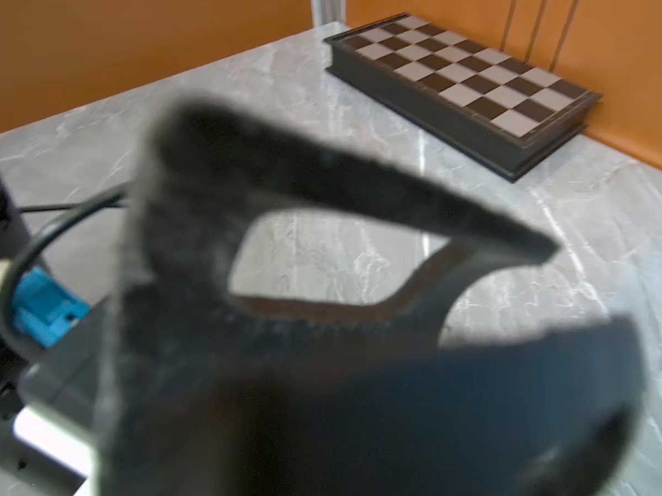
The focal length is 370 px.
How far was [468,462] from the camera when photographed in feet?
0.13

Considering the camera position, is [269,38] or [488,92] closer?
[488,92]

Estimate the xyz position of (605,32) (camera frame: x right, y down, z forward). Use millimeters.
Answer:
(300, -218, 383)

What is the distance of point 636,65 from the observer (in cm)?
37.2

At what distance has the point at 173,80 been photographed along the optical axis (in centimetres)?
54.1

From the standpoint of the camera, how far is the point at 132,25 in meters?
0.54

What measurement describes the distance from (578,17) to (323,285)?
0.40 metres

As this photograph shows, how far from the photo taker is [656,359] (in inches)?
9.13

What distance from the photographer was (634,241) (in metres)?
0.30

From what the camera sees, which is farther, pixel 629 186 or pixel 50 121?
pixel 50 121

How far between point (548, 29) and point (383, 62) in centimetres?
20.0

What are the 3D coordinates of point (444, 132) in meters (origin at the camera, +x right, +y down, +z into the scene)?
(0.129, -0.120, 0.412)

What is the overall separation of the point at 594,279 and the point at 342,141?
0.28 meters

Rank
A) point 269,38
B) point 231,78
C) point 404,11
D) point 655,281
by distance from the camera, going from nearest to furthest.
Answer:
1. point 655,281
2. point 231,78
3. point 404,11
4. point 269,38

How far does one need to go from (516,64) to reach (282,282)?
0.39m

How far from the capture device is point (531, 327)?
0.26m

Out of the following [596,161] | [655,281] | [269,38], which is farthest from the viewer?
[269,38]

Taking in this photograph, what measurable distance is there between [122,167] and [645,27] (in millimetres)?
552

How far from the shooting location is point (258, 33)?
0.64m

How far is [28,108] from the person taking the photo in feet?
1.68

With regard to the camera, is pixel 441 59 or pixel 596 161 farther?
pixel 441 59

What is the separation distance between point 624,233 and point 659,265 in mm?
38

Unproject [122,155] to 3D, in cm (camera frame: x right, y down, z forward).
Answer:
(-21.8, -9.0, 42.9)
